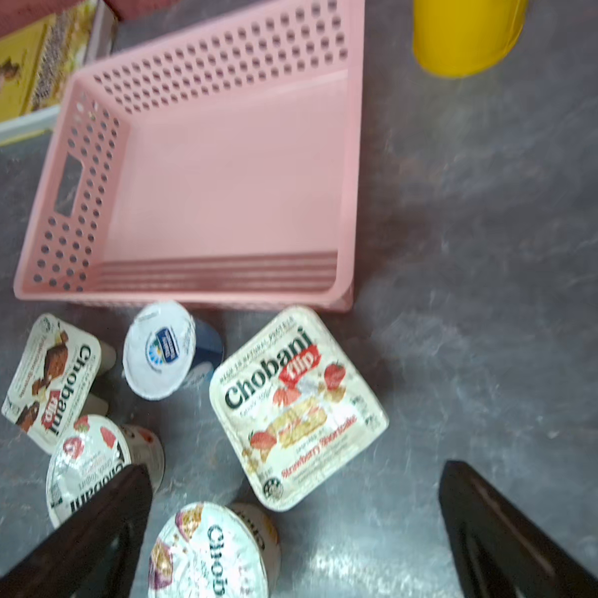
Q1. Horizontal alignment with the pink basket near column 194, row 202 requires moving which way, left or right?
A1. left

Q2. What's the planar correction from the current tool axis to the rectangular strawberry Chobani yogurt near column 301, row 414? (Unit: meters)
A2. 0.007 meters to the right and 0.097 meters down

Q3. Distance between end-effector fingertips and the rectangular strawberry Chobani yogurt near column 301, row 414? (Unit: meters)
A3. about 0.156 meters

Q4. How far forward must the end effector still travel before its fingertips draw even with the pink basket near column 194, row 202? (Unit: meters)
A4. about 0.319 meters

